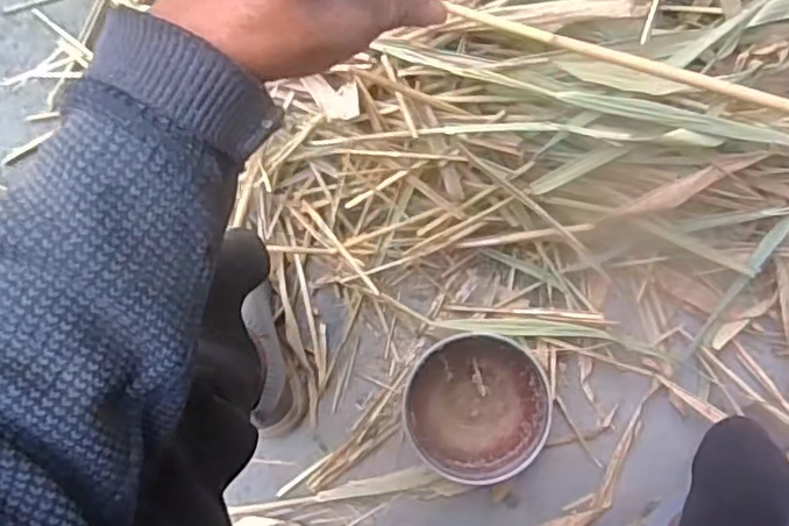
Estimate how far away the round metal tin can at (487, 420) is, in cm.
78.6
